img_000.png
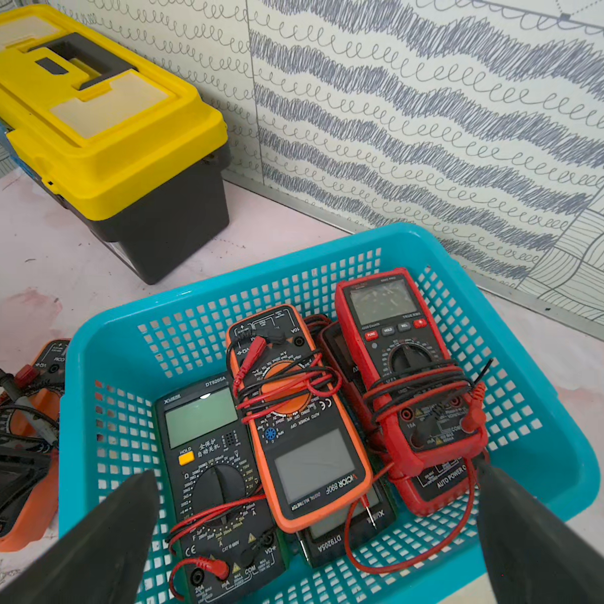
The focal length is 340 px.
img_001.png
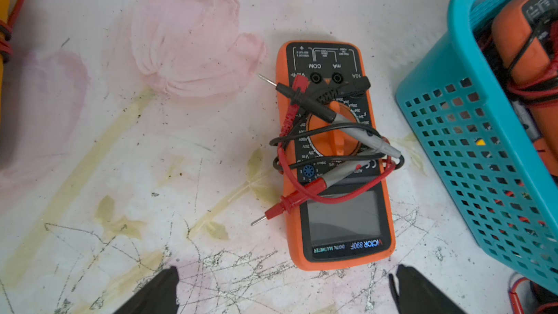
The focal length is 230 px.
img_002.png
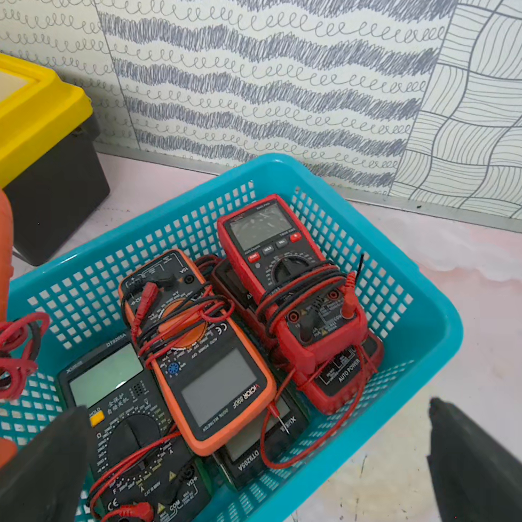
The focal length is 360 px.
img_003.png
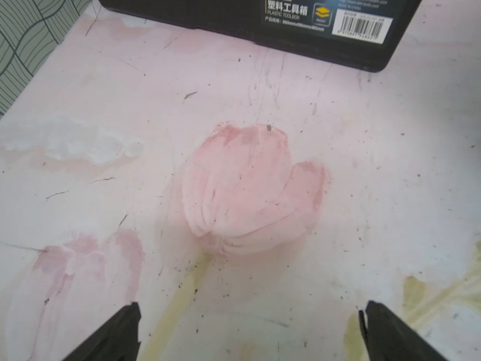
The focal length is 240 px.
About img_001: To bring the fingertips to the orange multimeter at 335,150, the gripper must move 36 mm right, 10 mm up and 92 mm forward.
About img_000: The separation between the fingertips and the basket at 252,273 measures 244 mm.
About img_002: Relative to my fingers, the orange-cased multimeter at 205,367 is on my left.
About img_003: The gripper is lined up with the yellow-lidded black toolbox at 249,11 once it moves 3 mm left and 122 mm up.
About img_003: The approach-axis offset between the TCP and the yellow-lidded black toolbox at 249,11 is 198 mm.
